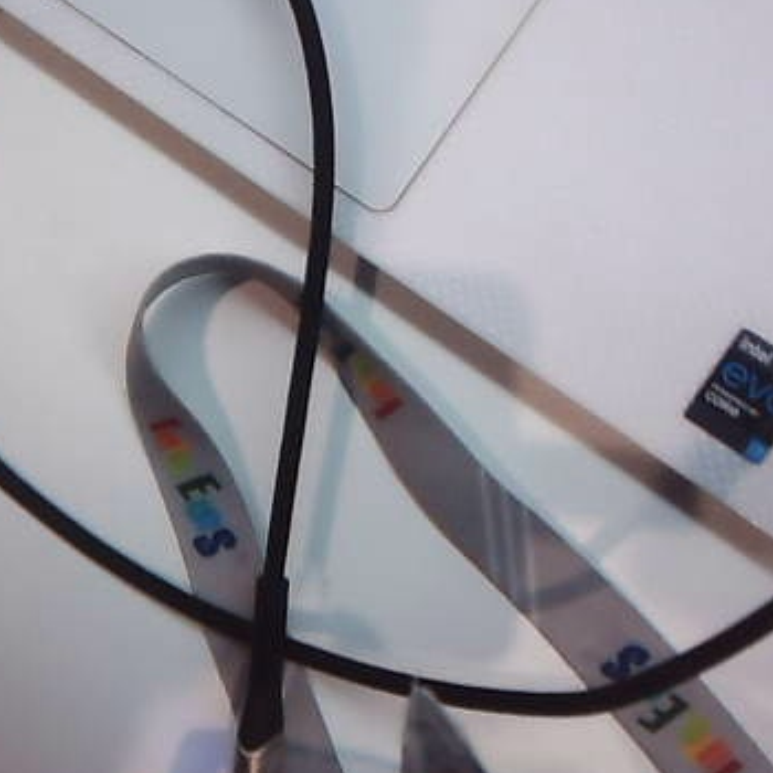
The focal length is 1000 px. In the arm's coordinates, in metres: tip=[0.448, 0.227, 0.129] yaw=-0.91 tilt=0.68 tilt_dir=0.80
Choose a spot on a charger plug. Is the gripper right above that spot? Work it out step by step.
Charger plug: pixel (259, 756)
Spot straight below the gripper: (268, 577)
Offset right in the picture ≈ -0.001 m
Offset up in the picture ≈ -0.029 m
Picture right, in the arm's axes = (cos(yaw), sin(yaw)) = (cos(-0.91), sin(-0.91)) = (0.614, -0.790)
Picture up, in the arm's axes = (-sin(yaw), cos(yaw)) = (0.790, 0.614)
Move = offset right × picture right + offset up × picture up = -0.001 × (0.614, -0.790) + (-0.029) × (0.790, 0.614) = (-0.024, -0.017) m
Goal = tip + move = (0.448, 0.227) + (-0.024, -0.017) = (0.424, 0.210) m
Length of the move = √((-0.024)² + (-0.017)²) = 0.029 m
Lined up (within 0.02 m)? 0.029 ≥ 0.02, so no
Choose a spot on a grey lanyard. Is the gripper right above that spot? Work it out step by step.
Grey lanyard: pixel (186, 484)
Spot straight below the gripper: (268, 577)
Offset right in the picture ≈ -0.016 m
Offset up in the picture ≈ 0.016 m
Picture right, in the arm's axes = (cos(yaw), sin(yaw)) = (cos(-0.91), sin(-0.91)) = (0.614, -0.790)
Picture up, in the arm's axes = (-sin(yaw), cos(yaw)) = (0.790, 0.614)
Move = offset right × picture right + offset up × picture up = -0.016 × (0.614, -0.790) + 0.016 × (0.790, 0.614) = (0.003, 0.022) m
Goal = tip + move = (0.448, 0.227) + (0.003, 0.022) = (0.451, 0.249) m
Length of the move = √(0.003² + 0.022²) = 0.022 m
Lined up (within 0.02 m)? 0.022 ≥ 0.02, so no
